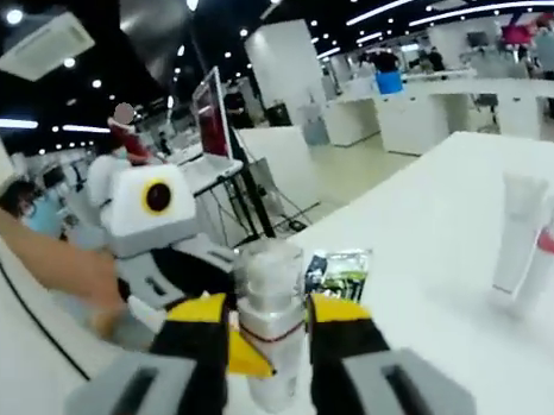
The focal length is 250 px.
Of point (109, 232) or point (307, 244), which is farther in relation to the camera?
point (307, 244)

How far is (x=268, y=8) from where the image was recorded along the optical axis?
316.9 centimetres

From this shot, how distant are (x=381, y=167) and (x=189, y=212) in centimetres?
270.8

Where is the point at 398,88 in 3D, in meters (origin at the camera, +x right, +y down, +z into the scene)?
(1.457, -1.368, 2.439)

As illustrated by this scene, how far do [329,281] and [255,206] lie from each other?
0.502 meters

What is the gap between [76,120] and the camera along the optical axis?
3577 mm

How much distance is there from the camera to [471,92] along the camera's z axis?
1.575 meters

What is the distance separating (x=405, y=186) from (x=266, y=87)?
4411 millimetres

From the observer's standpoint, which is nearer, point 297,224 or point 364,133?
point 297,224

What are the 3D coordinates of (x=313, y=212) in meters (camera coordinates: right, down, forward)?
(0.319, 0.043, 2.180)

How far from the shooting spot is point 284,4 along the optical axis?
3126 mm

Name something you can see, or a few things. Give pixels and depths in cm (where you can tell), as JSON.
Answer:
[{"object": "sachet", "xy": [337, 270], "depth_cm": 43.1}, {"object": "white pump bottle", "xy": [270, 320], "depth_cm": 9.5}, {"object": "tube", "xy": [514, 249]}]

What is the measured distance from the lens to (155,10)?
0.397 m

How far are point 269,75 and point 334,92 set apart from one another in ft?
4.585

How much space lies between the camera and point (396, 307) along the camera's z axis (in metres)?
0.316

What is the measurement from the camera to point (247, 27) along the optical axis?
3733 millimetres

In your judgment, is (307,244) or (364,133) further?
(364,133)

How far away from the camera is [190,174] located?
2.328 feet
